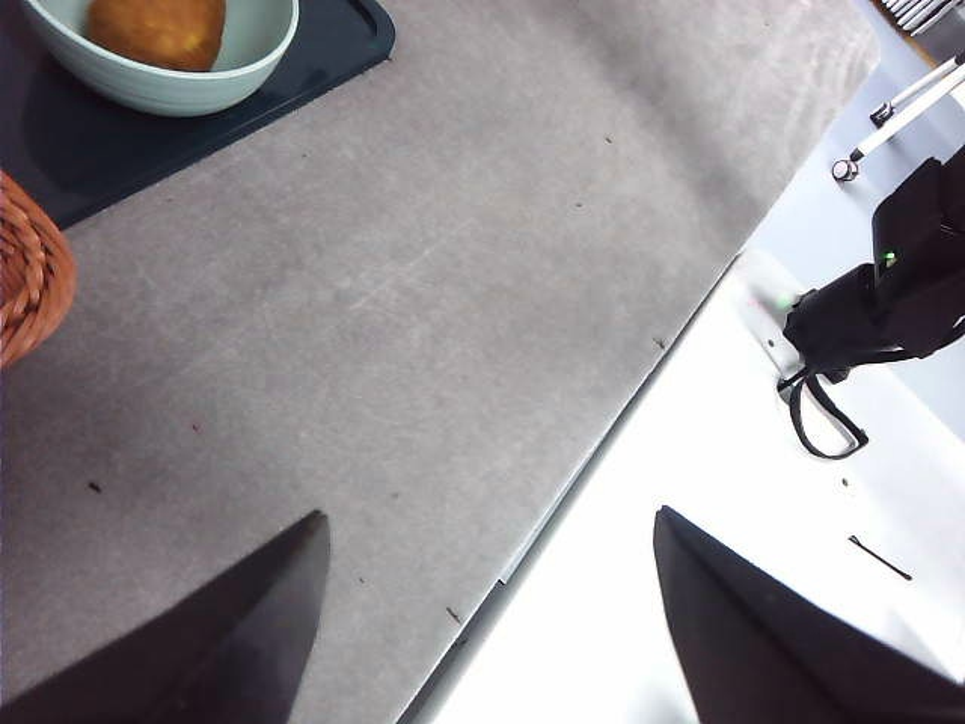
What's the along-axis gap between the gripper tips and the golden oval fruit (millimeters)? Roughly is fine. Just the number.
237
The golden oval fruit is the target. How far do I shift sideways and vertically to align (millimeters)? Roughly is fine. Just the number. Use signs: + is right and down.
-151, -105
